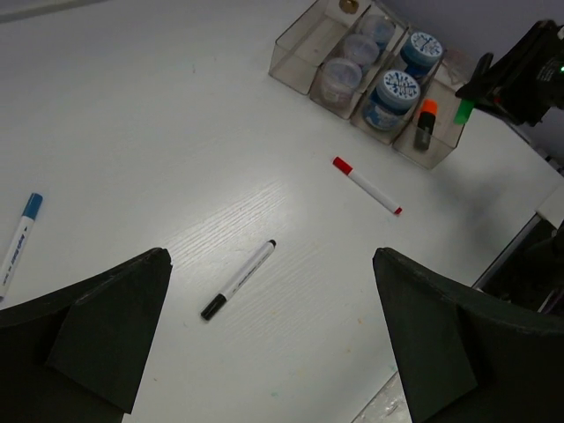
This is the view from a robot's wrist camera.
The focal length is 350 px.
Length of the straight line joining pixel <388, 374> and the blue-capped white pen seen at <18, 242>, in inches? 17.0in
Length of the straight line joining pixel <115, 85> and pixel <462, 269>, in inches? 21.9in
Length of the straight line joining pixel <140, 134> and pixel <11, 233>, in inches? 7.4in
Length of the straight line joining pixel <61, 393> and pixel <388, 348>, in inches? 15.5in
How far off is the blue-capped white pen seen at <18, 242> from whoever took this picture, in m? 0.361m
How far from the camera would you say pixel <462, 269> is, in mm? 485mm
